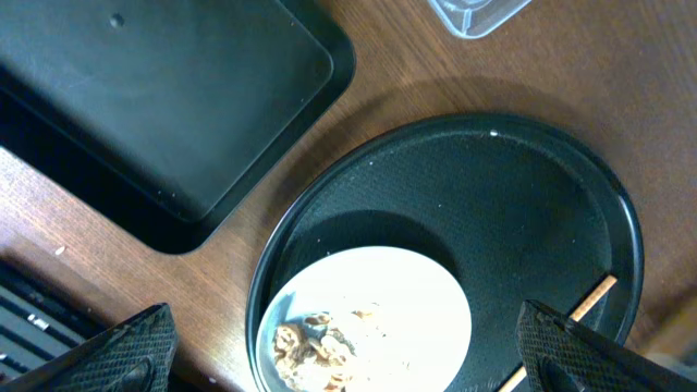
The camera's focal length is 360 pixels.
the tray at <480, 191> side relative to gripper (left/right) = right
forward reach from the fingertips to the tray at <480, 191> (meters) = 0.201
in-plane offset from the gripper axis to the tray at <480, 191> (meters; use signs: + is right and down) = 0.112, 0.055
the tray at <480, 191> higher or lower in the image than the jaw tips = higher
